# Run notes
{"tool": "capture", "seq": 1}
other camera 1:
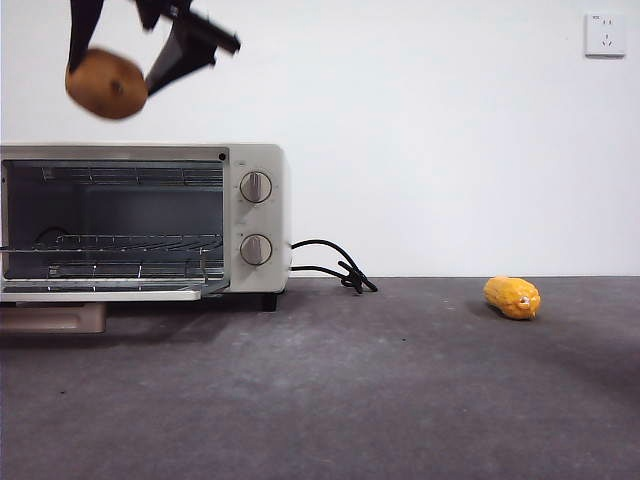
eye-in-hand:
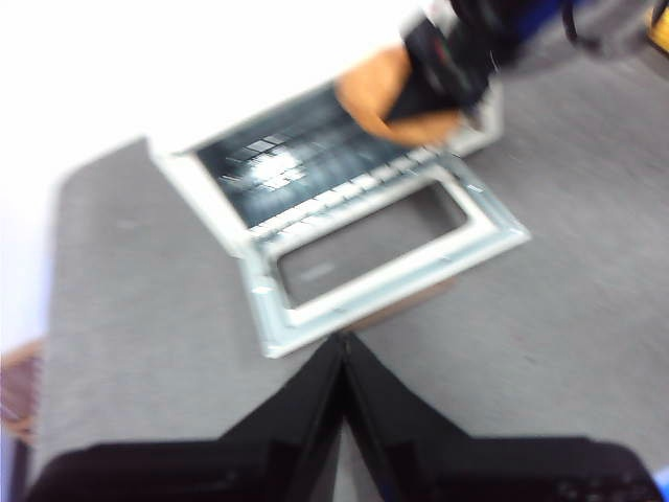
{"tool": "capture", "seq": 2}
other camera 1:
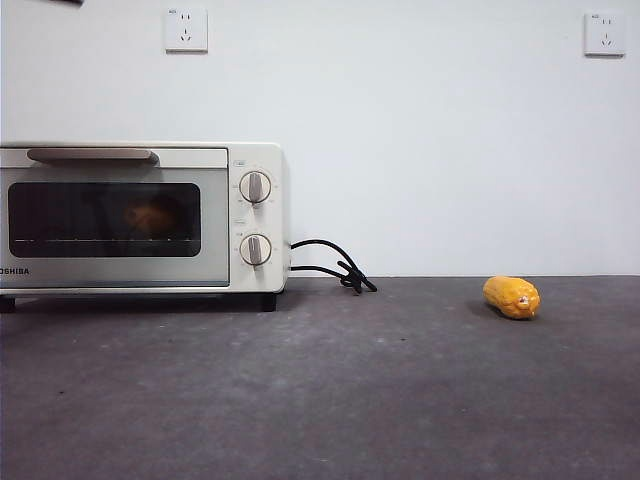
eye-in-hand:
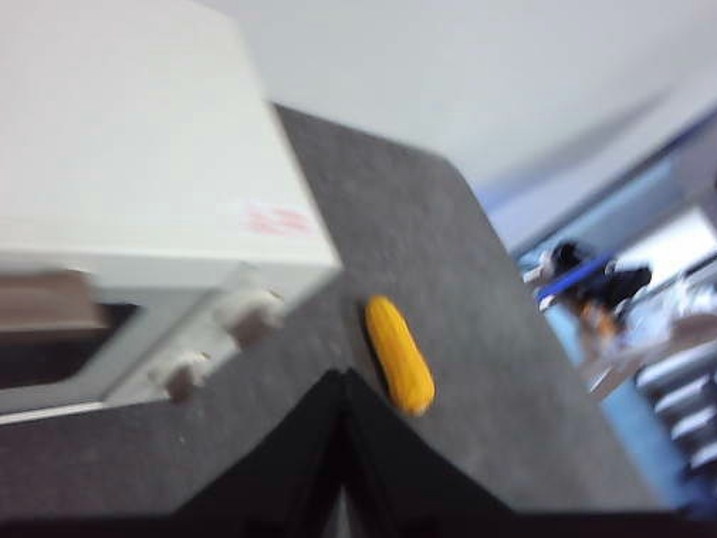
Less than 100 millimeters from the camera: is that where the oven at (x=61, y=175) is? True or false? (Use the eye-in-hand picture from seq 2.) false
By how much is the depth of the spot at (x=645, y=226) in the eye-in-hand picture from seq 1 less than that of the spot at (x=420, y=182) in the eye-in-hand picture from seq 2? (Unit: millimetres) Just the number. 534
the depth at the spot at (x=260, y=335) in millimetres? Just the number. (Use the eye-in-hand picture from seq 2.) 364
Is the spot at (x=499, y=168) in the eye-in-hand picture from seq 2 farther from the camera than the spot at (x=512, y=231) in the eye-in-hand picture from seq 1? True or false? true
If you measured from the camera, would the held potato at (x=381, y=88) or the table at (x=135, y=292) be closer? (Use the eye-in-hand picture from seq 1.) held potato
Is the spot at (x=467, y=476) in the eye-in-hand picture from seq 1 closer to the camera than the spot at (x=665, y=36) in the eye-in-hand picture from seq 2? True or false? true
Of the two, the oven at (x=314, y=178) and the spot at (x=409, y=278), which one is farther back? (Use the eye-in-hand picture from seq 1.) oven at (x=314, y=178)
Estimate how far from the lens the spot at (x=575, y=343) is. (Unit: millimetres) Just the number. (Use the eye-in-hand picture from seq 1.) 447
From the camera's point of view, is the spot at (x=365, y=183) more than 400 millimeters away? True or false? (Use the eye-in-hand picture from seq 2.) true
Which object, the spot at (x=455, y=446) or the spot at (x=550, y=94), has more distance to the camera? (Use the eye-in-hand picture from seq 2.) spot at (x=550, y=94)
